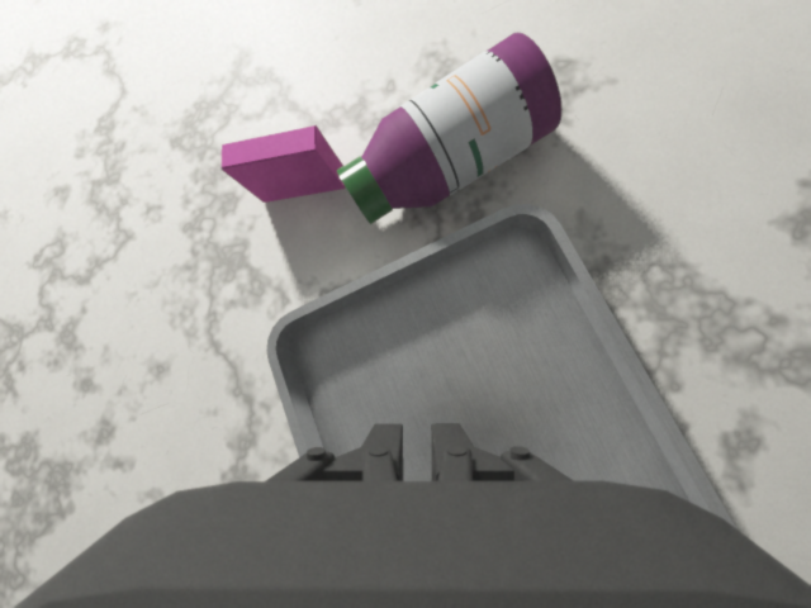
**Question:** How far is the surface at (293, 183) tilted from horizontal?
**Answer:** 90°

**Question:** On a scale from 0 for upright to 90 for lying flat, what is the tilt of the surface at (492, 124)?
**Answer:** 46°

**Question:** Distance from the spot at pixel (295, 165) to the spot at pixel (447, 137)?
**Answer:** 7.7 cm

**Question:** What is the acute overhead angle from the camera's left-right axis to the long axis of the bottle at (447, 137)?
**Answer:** 29°

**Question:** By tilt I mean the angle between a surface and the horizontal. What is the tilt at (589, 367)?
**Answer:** 0°

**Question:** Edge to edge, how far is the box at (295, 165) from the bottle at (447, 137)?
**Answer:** 0.8 cm

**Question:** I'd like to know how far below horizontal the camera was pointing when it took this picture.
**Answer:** 74°

